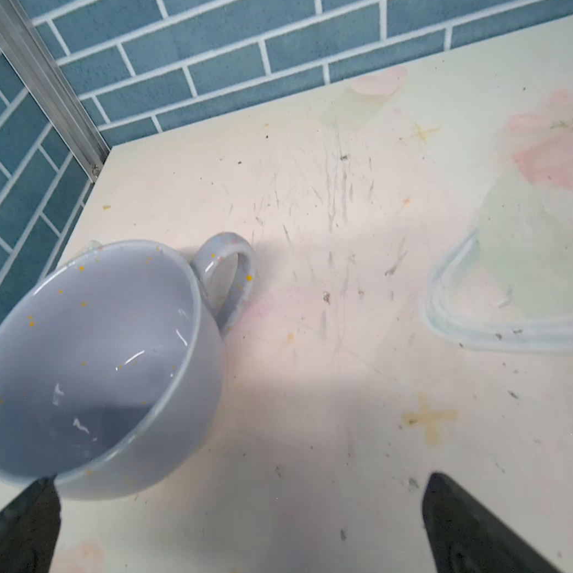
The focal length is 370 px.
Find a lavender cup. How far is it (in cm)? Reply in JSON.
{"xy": [90, 368], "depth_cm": 22.0}
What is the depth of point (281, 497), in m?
0.170
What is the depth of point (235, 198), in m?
0.317
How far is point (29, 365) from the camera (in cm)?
19.3
